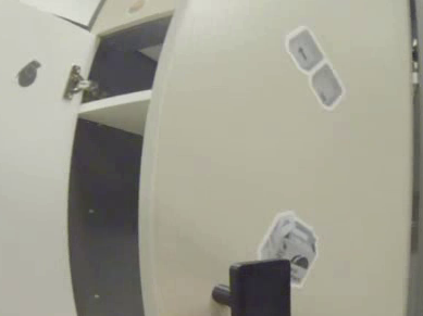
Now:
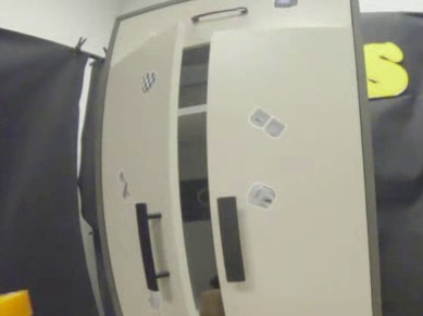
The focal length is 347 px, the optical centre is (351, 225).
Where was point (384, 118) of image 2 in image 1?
out of view
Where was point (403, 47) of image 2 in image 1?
out of view
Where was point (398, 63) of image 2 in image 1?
out of view
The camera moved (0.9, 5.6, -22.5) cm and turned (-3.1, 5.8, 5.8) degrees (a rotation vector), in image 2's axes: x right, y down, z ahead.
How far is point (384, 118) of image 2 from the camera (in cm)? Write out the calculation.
In image 1: out of view, so can't triangulate
Depth ≈ 111.9 cm
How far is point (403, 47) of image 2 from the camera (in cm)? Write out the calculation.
In image 1: out of view, so can't triangulate
Depth ≈ 111.6 cm
